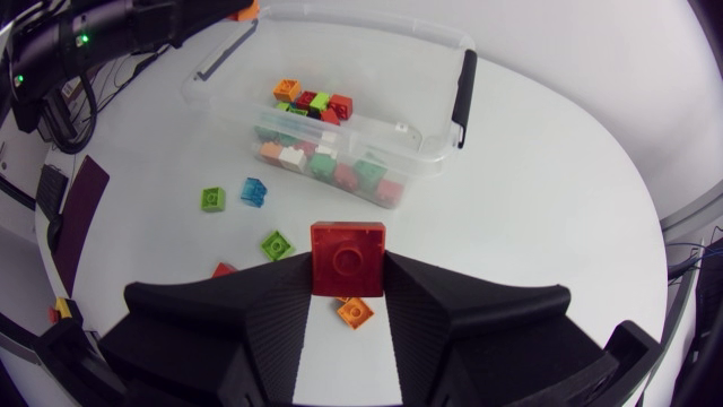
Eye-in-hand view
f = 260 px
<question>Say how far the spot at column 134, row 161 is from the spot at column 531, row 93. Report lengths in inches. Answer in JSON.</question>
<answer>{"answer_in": 33.8}</answer>
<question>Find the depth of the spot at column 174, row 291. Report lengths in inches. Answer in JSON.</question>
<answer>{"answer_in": 1.7}</answer>
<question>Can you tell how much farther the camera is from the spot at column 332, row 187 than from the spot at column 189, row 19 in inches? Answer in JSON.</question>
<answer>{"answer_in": 10.0}</answer>
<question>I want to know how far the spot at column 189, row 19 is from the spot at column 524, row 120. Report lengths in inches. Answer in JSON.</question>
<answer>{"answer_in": 19.8}</answer>
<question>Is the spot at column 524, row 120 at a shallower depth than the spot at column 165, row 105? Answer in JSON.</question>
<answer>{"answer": true}</answer>
